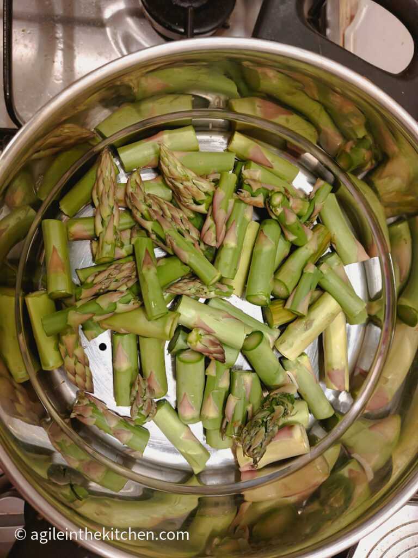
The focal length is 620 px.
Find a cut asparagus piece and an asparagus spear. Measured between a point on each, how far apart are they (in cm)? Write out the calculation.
Cut asparagus piece: pixel (263, 263), depth ≈ 27.5 cm
Asparagus spear: pixel (106, 208), depth ≈ 27.4 cm
Difference in the image plane ≈ 7.4 cm
Depth difference = 27.5 − 27.4 = 0.1 cm
Straight-line distance = √(difference in the image plane² + depth difference²) = √(7.4² + 0.1²) = 7.4 cm
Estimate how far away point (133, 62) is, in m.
0.238
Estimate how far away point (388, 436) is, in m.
0.282
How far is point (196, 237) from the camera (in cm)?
27.8
